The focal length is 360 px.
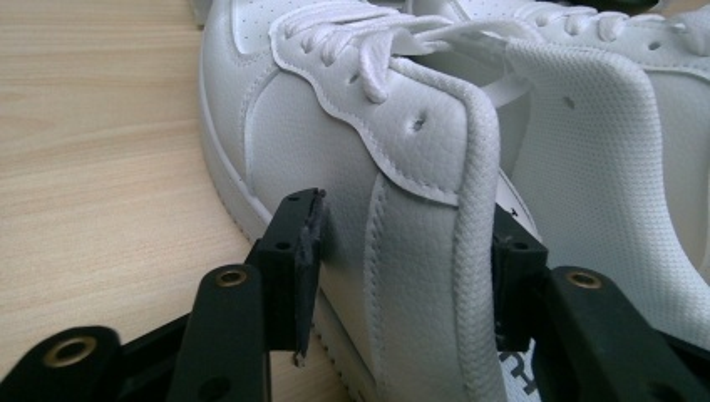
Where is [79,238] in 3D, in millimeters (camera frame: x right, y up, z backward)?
(-110, -15, -144)

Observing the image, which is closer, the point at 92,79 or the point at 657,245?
the point at 657,245

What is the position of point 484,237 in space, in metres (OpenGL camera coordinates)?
(0.025, -0.007, -0.069)

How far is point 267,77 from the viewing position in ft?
0.41

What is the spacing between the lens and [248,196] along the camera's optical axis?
0.13m

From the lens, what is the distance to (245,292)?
6.3cm

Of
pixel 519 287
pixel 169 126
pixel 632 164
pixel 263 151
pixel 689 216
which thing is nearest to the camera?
pixel 519 287

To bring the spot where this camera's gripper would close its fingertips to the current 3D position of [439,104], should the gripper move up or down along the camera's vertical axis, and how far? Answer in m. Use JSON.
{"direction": "up", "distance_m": 0.021}

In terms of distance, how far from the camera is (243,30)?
148 millimetres

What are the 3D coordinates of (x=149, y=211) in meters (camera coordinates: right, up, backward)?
(-0.089, -0.005, -0.156)

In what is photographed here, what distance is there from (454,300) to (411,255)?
0.01 meters

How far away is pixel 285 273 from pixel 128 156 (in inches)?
5.48

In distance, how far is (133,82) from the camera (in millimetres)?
194

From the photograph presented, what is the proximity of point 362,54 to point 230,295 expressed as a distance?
0.203ft

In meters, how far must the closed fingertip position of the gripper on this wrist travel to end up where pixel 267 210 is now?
0.04

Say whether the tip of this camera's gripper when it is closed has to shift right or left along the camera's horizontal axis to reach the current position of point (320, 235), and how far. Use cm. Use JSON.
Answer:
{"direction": "left", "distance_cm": 1.8}

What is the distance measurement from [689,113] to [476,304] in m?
0.13

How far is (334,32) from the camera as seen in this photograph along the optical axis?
10.1cm

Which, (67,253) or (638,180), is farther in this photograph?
(67,253)

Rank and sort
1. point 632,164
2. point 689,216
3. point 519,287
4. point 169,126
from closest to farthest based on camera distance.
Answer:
point 519,287, point 632,164, point 689,216, point 169,126

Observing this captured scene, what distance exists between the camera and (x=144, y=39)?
0.702 feet

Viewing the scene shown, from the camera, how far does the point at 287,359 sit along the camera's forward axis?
0.440ft

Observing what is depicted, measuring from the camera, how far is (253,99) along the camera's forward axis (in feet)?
0.43

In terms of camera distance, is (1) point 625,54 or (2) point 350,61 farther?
(1) point 625,54

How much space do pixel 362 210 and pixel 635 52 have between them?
0.14m

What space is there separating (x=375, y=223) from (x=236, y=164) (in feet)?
0.23

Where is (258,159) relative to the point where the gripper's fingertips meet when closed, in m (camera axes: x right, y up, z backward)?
(-0.042, 0.016, -0.009)
